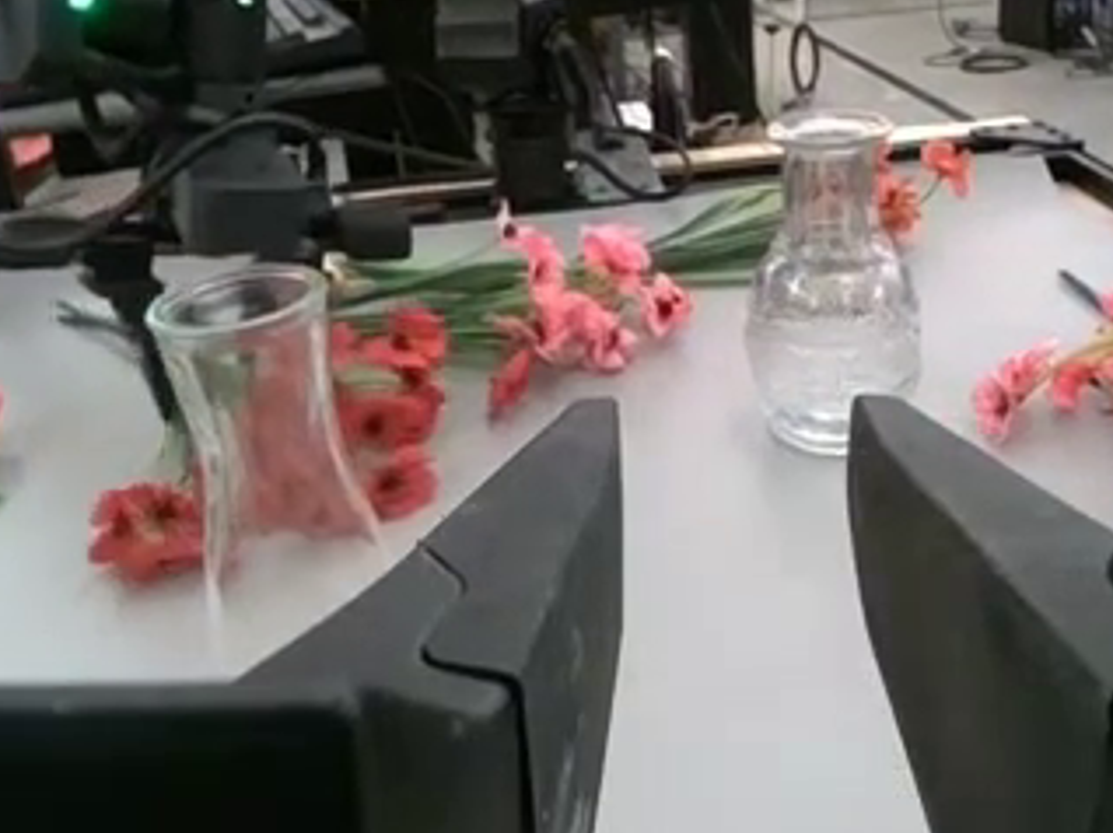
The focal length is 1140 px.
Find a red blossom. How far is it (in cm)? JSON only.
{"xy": [148, 533], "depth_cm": 42.6}
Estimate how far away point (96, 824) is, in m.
0.036
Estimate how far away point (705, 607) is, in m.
0.374
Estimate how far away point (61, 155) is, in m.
1.049
